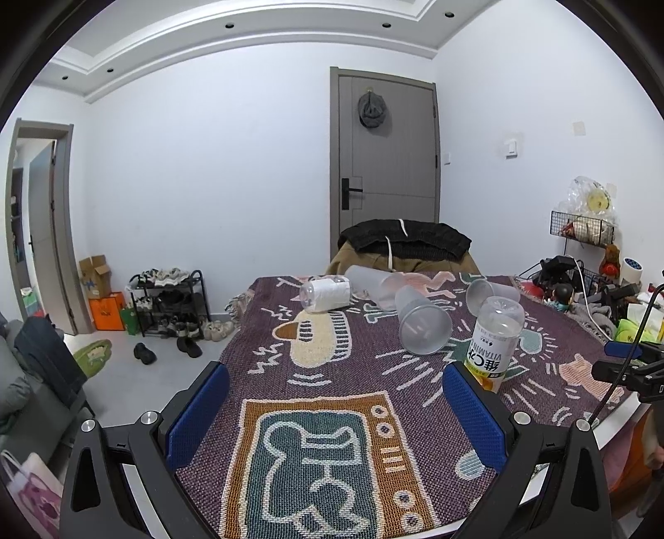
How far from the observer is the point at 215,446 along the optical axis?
211mm

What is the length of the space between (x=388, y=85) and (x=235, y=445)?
7.452 ft

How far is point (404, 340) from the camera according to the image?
1.273ft

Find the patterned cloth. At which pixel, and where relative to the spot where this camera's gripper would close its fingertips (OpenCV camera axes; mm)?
(332, 373), offset (-3, 89, 226)

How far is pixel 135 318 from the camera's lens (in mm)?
1705

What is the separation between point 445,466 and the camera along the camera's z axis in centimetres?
19.6

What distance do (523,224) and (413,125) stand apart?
3.977 feet

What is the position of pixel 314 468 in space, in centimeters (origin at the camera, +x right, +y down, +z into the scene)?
(-1.9, 17.7, 20.6)

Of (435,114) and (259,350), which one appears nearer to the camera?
(259,350)

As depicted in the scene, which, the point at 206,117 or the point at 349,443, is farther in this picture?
the point at 206,117

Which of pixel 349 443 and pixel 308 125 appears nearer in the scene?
pixel 349 443

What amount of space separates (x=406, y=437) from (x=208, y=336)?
1.872 metres

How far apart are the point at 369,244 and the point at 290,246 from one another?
1.103 meters

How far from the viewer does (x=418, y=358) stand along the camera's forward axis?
385 mm

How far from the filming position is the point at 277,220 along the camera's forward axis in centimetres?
181.9

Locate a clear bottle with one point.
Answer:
[326,294]

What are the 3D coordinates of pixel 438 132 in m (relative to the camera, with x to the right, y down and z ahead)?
(0.863, -1.285, 1.707)

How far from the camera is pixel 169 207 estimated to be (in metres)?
1.646

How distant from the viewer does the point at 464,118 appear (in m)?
1.328
